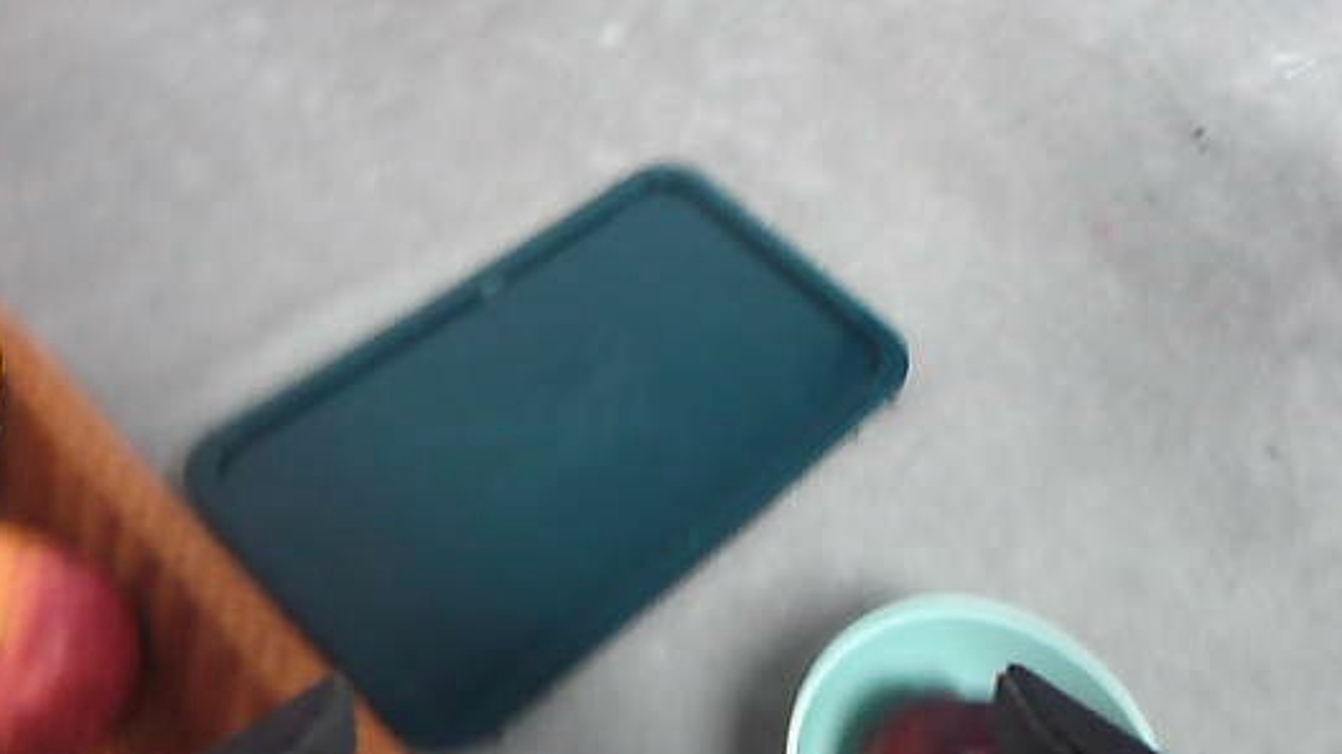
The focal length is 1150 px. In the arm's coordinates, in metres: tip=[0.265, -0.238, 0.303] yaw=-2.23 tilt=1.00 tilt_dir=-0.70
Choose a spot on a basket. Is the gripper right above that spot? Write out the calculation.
Basket: pixel (230, 658)
Spot straight below the gripper: below the picture
Gap right in the picture ~ -0.122 m
Gap up in the picture ~ 0.102 m
Picture right, in the arm's axes = (cos(yaw), sin(yaw)) = (cos(-2.23), sin(-2.23)) = (-0.612, -0.790)
Picture up, in the arm's axes = (-sin(yaw), cos(yaw)) = (0.790, -0.612)
Move = gap right * picture right + gap up * picture up = -0.122 * (-0.612, -0.790) + 0.102 * (0.790, -0.612) = (0.155, 0.034) m
Target = tip + move = (0.265, -0.238) + (0.155, 0.034) = (0.420, -0.204) m
Distance to move = sqrt(0.155**2 + 0.034**2) = 0.159 m
Lined up (within 0.02 m)? 0.159 >= 0.02, so no
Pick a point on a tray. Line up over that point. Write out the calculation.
Tray: pixel (546, 439)
Spot straight below the gripper: below the picture
Gap right in the picture ~ -0.038 m
Gap up in the picture ~ 0.221 m
Picture right, in the arm's axes = (cos(yaw), sin(yaw)) = (cos(-2.23), sin(-2.23)) = (-0.612, -0.790)
Picture up, in the arm's axes = (-sin(yaw), cos(yaw)) = (0.790, -0.612)
Move = gap right * picture right + gap up * picture up = -0.038 * (-0.612, -0.790) + 0.221 * (0.790, -0.612) = (0.198, -0.105) m
Target = tip + move = (0.265, -0.238) + (0.198, -0.105) = (0.463, -0.343) m
Distance to move = sqrt(0.198**2 + (-0.105)**2) = 0.224 m
Lined up to begin with (within 0.02 m)? 0.224 >= 0.02, so no
